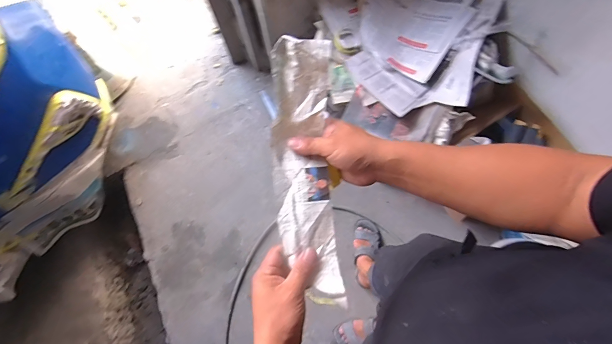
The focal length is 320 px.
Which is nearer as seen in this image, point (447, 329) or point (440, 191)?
point (447, 329)

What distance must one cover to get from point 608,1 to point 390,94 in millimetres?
592

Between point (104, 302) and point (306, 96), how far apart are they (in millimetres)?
1429

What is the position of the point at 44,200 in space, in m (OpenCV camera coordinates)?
(-0.959, 0.103, 1.180)

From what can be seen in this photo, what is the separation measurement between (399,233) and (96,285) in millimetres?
1286

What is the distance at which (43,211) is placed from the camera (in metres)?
1.196

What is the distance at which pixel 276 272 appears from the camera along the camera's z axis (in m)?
0.383

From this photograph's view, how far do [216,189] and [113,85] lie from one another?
28.09 inches

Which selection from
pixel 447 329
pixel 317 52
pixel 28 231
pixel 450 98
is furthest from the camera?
pixel 28 231

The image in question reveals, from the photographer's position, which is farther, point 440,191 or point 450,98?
point 450,98

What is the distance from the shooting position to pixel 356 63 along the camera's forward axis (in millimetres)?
1123

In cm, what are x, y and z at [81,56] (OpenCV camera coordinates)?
(-93.3, -48.2, 133.4)

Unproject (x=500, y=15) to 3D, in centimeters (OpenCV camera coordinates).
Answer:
(65.3, -52.5, 107.8)

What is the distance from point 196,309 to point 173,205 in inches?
17.78

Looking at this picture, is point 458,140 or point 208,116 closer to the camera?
point 458,140

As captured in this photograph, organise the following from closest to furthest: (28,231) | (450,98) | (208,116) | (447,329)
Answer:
(447,329) → (450,98) → (28,231) → (208,116)

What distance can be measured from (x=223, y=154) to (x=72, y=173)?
0.576 metres

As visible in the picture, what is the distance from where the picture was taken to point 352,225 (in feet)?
4.409

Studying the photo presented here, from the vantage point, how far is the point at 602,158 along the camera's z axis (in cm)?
33.0

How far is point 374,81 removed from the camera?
3.642ft

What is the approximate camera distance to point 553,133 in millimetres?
1158

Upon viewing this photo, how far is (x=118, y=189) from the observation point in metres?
1.532

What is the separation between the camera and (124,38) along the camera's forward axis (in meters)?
1.650
